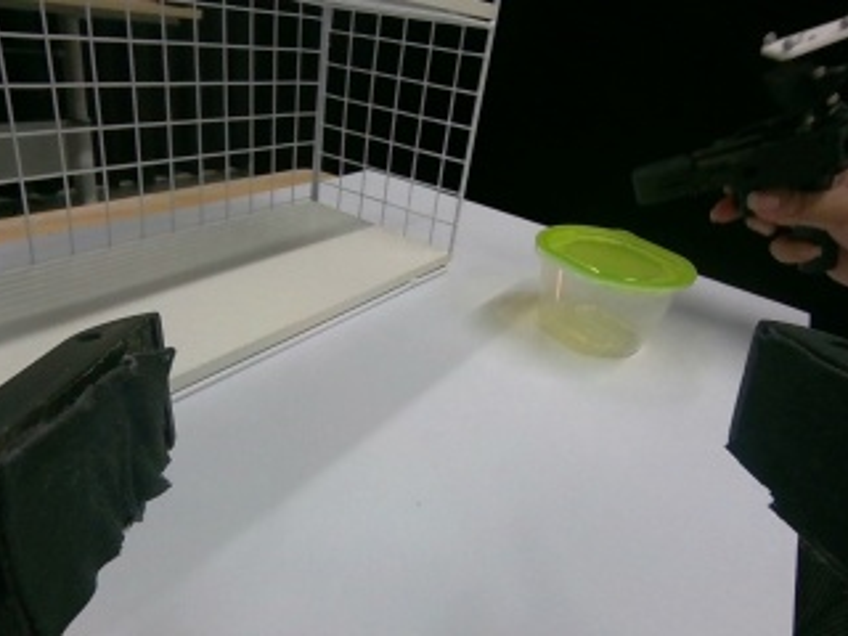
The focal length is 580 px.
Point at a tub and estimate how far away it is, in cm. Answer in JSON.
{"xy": [610, 282], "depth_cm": 34.5}
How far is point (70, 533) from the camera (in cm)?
6.8
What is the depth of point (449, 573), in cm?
21.9
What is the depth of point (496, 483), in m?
0.267
